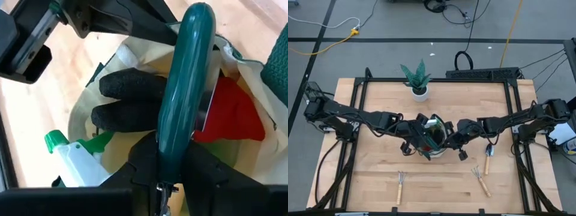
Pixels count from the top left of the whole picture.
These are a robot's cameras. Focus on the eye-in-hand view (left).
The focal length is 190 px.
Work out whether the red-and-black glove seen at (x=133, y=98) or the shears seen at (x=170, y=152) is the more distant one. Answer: the red-and-black glove
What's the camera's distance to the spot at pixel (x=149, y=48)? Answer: 15.1 cm
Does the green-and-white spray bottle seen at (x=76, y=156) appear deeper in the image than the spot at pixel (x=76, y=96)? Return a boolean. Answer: false
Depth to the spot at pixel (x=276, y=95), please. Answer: 10.4 cm
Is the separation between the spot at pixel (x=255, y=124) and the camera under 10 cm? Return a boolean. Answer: false
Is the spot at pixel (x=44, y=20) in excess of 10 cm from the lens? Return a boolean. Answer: true
